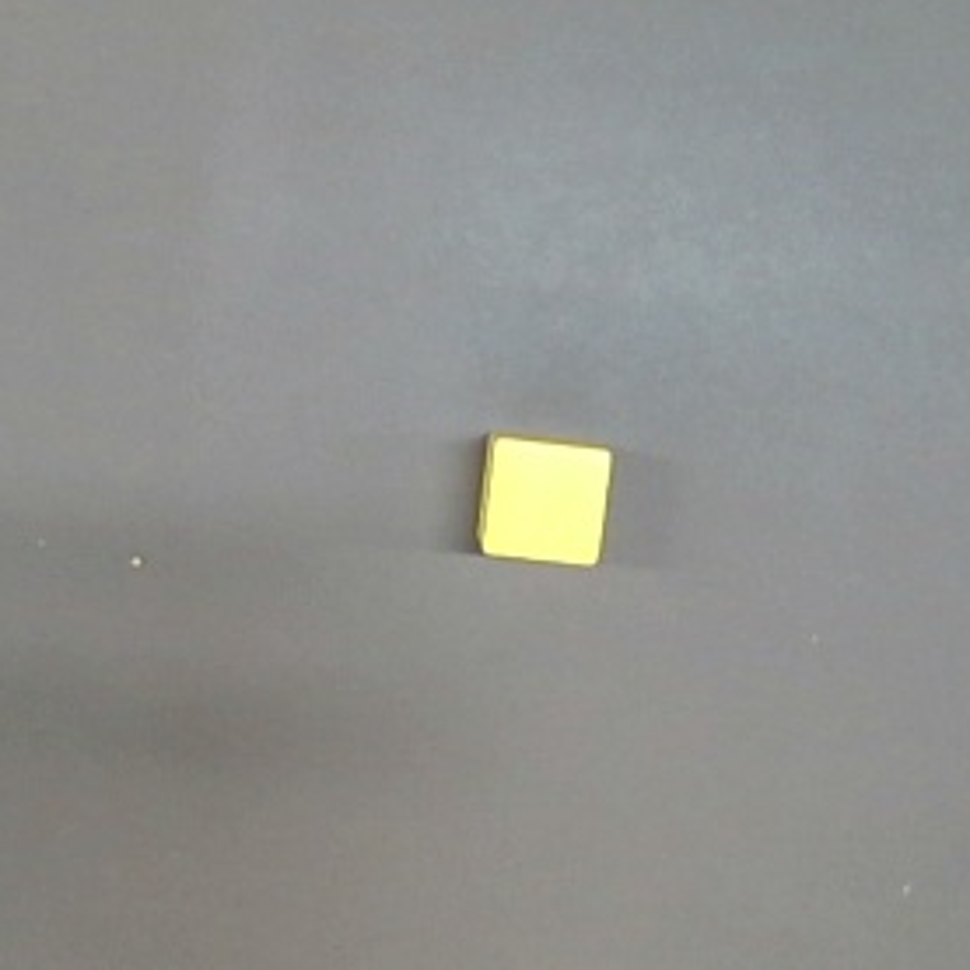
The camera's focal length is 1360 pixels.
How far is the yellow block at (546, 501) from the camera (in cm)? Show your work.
True size ≈ 5.0 cm
Edges: (485, 494), (603, 508)
Apparent size = √((603 − 485)² + (508 − 494)²) = 119 px
Distance = focal length × true size / apparent size = 1360 × 5.0 / 119 = 57.1 cm
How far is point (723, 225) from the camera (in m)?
0.598
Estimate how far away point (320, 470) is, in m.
0.617
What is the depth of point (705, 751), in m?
0.627
